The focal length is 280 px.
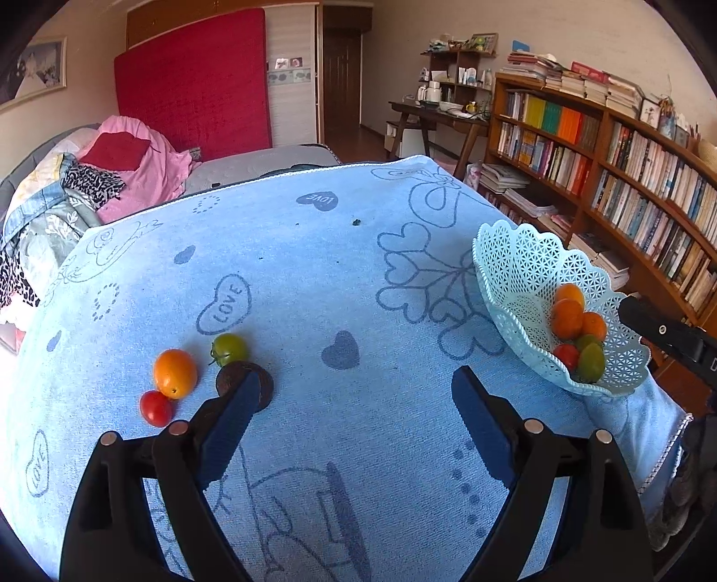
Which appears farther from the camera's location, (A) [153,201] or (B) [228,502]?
(A) [153,201]

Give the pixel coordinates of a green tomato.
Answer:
(230, 349)

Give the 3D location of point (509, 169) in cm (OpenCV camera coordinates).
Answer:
(100.1, -82.0, 145.8)

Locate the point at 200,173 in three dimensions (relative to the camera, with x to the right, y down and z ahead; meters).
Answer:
(-1.099, -0.870, 1.597)

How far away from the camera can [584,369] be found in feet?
0.507

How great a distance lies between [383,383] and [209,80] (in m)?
3.170

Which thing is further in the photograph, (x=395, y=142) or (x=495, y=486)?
(x=395, y=142)

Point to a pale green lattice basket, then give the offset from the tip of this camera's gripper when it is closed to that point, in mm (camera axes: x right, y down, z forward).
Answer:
(516, 264), offset (177, -69, 137)

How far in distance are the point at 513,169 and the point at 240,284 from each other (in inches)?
72.77

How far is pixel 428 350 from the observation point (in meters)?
0.217

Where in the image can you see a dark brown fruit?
[265, 387]

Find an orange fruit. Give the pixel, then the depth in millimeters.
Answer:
[174, 373], 167 millimeters

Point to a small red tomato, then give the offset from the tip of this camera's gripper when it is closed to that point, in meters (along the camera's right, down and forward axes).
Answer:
(154, 408), offset (-0.146, 0.047, 0.019)

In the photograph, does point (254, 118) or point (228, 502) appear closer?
point (228, 502)

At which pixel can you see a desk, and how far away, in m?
(439, 117), 1.533 m

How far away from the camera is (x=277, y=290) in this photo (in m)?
0.267

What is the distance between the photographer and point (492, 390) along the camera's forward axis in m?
0.188

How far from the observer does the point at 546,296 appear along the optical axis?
0.260 metres

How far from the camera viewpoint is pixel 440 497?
13.6 centimetres

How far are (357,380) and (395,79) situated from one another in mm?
4119

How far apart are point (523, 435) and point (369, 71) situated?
5327mm

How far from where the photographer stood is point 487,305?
183 mm

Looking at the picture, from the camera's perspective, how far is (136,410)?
0.528ft
